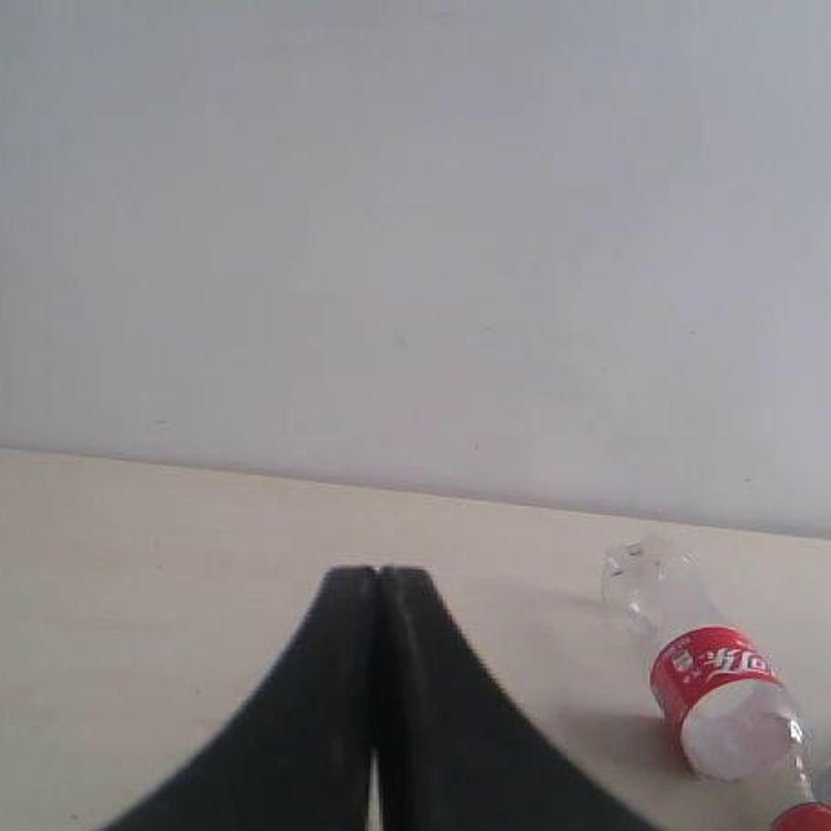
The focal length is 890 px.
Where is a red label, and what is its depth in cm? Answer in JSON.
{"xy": [712, 657], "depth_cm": 45.7}
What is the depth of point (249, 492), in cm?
66.5
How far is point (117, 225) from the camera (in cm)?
62.6
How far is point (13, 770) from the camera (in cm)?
39.0
